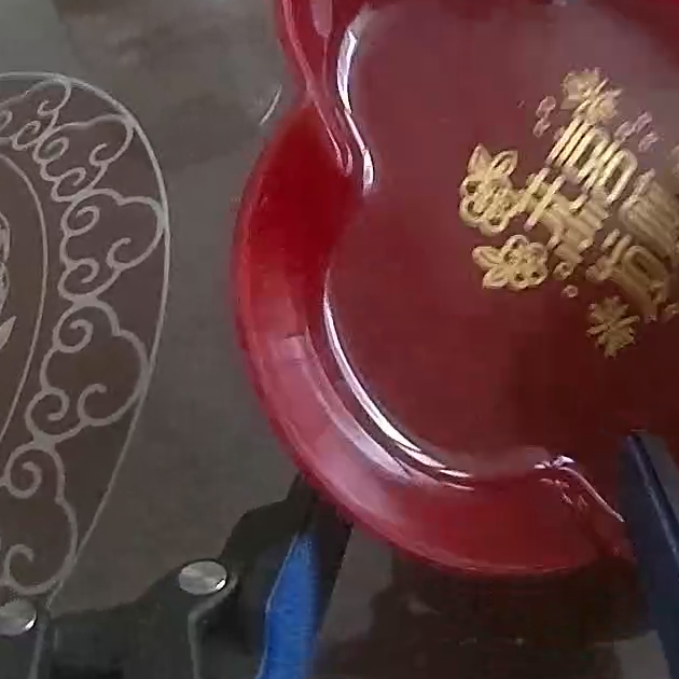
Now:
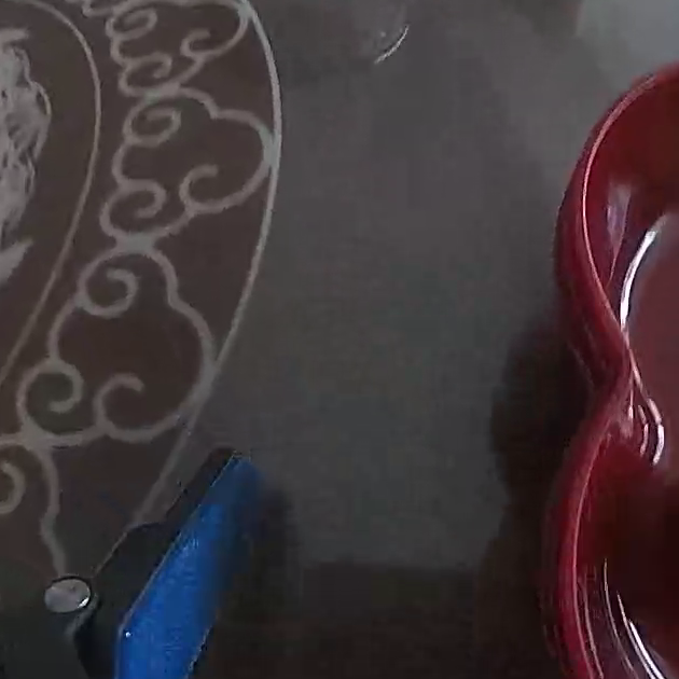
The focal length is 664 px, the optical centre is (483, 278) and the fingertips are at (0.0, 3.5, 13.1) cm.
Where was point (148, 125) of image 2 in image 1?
[78, 220]
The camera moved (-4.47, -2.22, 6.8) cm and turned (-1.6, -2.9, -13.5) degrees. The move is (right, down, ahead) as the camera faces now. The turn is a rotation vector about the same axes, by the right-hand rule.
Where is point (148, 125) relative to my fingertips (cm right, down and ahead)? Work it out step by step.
Match in image 1: (78, 220)
Lens distortion: too large to triangulate
Depth by eye ≈ 17.0 cm
Right of the camera ≈ -9.7 cm
Down from the camera ≈ -4.4 cm
From the fingertips = (right, down, depth) − fingertips = (-9.7, -4.4, 17.0) − (0.0, 3.5, 13.1) = (-9.7, -7.9, 3.9) cm
Between the fingers? no
